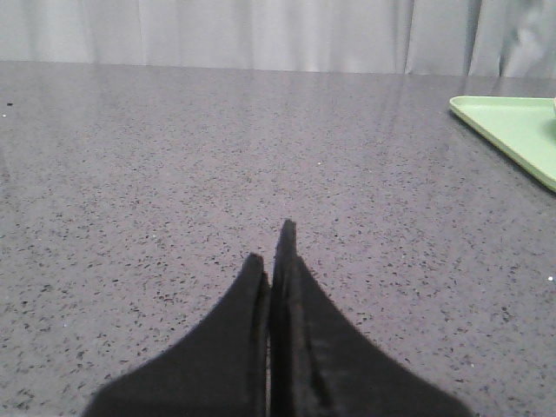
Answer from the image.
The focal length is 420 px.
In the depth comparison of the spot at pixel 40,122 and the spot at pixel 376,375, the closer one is the spot at pixel 376,375.
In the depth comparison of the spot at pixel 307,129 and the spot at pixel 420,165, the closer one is the spot at pixel 420,165.
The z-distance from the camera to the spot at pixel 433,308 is 21.7 cm.
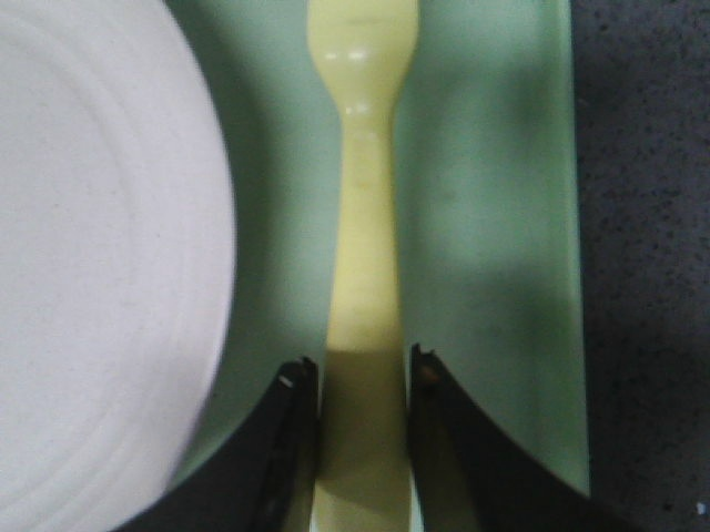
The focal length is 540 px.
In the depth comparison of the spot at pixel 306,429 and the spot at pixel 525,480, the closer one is the spot at pixel 525,480.
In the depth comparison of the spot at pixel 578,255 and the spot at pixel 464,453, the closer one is the spot at pixel 464,453.
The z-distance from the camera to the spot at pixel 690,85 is 15.8 cm.
